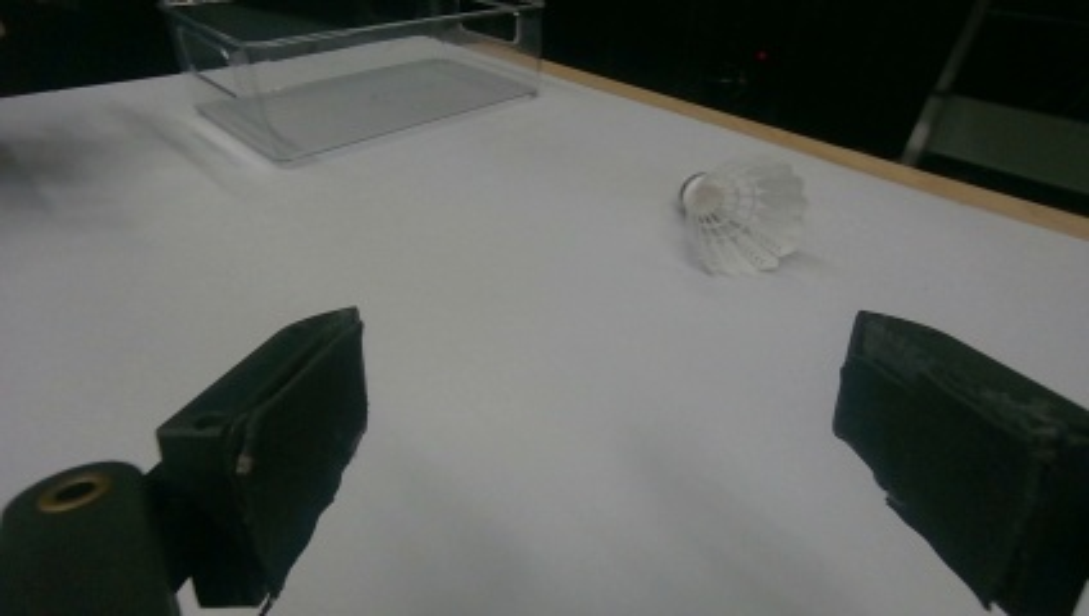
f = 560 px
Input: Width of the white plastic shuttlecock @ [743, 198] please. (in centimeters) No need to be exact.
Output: 6 cm.
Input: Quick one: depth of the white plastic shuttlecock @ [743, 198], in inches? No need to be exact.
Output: 12 in.
